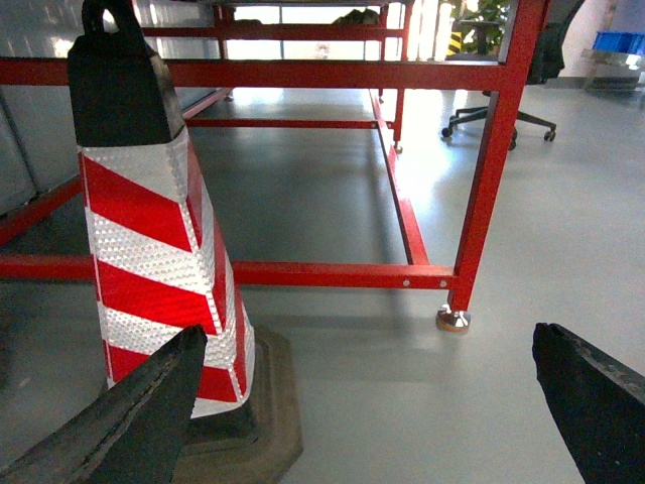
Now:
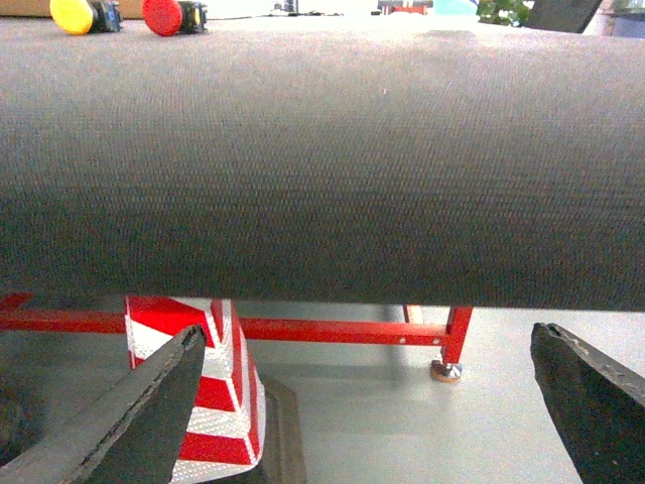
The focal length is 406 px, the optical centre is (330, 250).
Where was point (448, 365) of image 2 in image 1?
[456, 313]
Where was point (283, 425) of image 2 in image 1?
[274, 369]
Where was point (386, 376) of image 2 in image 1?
[387, 326]
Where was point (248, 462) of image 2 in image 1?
[233, 399]
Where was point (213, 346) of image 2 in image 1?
[190, 252]
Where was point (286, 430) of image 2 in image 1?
[278, 375]
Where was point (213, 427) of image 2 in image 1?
hidden
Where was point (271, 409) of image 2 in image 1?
[261, 354]
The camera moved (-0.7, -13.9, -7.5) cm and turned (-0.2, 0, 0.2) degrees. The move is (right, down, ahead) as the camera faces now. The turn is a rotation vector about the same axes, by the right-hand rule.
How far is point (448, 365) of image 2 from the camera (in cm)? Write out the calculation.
In image 1: (456, 313)
Lens distortion: small
With the camera's turn undone = (456, 313) rotated by (0.2, 0, -0.2) degrees = (456, 311)
Parallax in y = 311 − 365 = -54 px
Pixels from centre = 311 − 250 = 61 px
Depth = (focal length × move down − pixels from centre × move ahead) / parallax = (406 × (-13.9) − 61 × (-7.5)) / (-54) = (-5643.4 − (-457.5)) / (-54) = -5185.9 / (-54) = 96.0 cm
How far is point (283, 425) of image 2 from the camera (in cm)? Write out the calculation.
In image 1: (274, 369)
Lens distortion: small
With the camera's turn undone = (274, 369) rotated by (0.2, 0, -0.2) degrees = (274, 368)
Parallax in y = 368 − 425 = -57 px
Pixels from centre = 368 − 250 = 118 px
Depth = (focal length × move down − pixels from centre × move ahead) / parallax = (406 × (-13.9) − 118 × (-7.5)) / (-57) = (-5643.4 − (-885)) / (-57) = -4758.4 / (-57) = 83.5 cm
